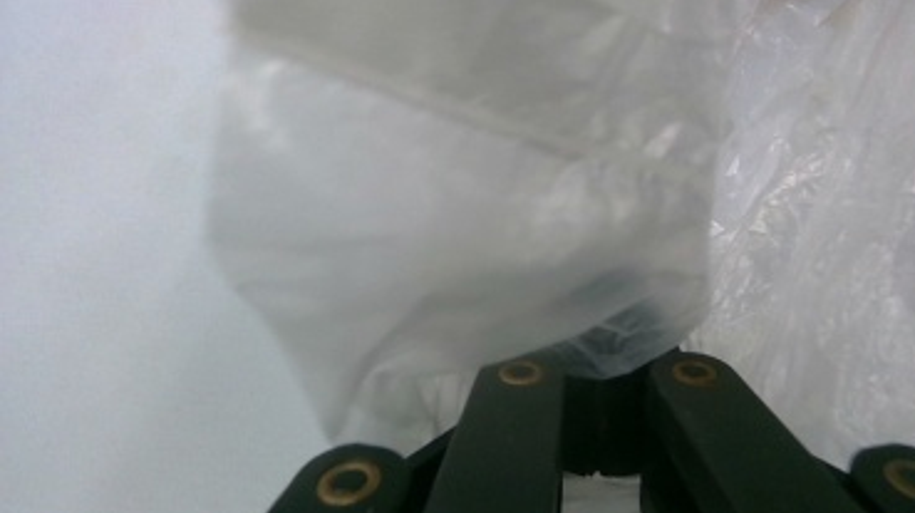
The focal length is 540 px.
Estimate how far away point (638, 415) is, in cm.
7.9
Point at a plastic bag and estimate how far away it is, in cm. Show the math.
Pixel: (462, 206)
Edge pixels: (214, 201), (710, 201)
Apparent span = 710 − 214 = 496 px
Physical span ≈ 11.0 cm
Depth = focal length × physical span / apparent span = 540 × 11.0 / 496 = 12.0 cm
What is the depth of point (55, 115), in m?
0.142
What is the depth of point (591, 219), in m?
0.116
